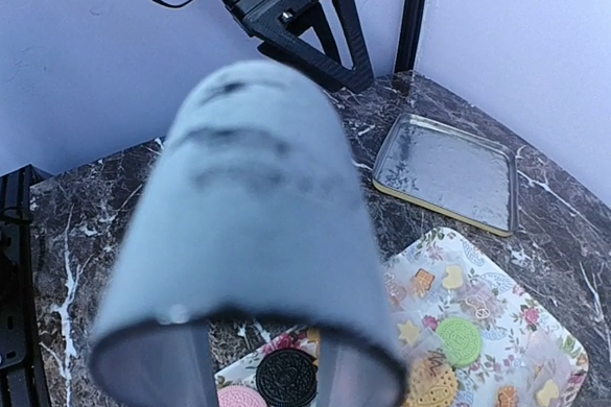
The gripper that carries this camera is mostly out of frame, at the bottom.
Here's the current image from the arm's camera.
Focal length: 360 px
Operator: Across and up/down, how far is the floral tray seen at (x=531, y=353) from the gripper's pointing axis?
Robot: It's 9.0 in to the right and 5.0 in down in the gripper's frame.
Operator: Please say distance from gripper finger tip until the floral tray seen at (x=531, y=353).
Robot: It's 11.0 in.
